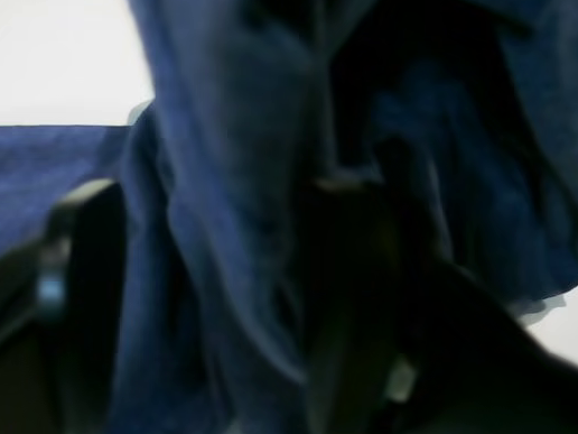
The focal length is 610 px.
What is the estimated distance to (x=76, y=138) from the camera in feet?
0.900

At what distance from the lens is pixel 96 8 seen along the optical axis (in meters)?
0.338

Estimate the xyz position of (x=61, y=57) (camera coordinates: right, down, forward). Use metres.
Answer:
(-0.117, -0.081, 0.309)

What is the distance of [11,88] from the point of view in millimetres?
287

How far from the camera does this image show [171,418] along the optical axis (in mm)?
209

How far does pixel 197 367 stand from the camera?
0.220 m

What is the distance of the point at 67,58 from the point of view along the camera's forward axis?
31.0 cm

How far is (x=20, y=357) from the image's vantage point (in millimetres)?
83

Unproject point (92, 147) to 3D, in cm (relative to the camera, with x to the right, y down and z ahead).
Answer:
(-9.0, -3.1, 27.3)

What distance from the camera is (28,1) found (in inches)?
12.93

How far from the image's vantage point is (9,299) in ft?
0.275
